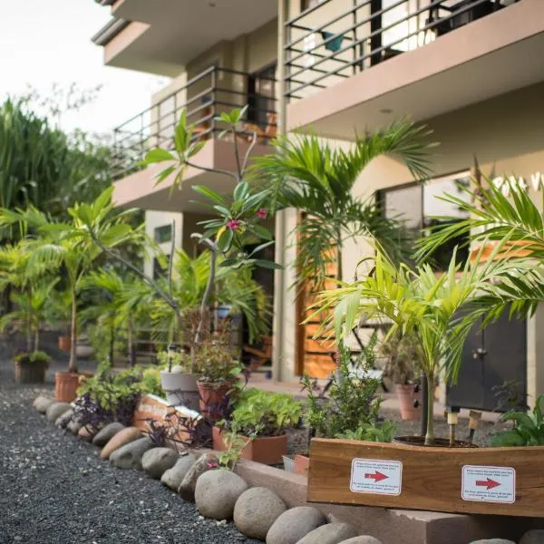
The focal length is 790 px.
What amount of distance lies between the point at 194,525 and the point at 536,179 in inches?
200

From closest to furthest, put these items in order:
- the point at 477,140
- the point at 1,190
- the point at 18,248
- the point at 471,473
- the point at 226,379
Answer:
the point at 471,473
the point at 226,379
the point at 477,140
the point at 18,248
the point at 1,190

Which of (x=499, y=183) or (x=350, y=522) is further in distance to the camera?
(x=499, y=183)

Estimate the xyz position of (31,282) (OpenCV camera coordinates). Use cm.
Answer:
(-352, 15, 1152)

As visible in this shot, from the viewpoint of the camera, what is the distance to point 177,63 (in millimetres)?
16469

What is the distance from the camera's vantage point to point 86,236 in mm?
7609

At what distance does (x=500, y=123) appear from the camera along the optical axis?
8.22m

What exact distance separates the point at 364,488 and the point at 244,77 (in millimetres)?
12041

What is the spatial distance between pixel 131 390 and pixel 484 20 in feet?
14.7

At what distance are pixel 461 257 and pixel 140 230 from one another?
3.69 meters

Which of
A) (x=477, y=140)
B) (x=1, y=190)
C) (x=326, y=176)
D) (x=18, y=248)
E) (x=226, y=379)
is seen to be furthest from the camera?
(x=1, y=190)

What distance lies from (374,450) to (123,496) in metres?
2.07

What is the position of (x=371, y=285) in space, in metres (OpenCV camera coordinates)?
(0.46, 0.06, 3.62)

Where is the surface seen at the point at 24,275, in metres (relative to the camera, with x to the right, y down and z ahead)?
(-3.51, 0.05, 11.18)

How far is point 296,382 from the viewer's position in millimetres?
10750

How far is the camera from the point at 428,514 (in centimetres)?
349

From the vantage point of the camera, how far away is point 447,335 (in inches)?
154

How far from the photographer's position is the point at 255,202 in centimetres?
588

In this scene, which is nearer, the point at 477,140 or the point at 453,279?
the point at 453,279

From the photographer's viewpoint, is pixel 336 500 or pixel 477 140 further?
pixel 477 140

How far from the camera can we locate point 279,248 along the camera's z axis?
10.9 m

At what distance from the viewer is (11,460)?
6234 mm

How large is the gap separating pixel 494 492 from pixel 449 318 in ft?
2.60
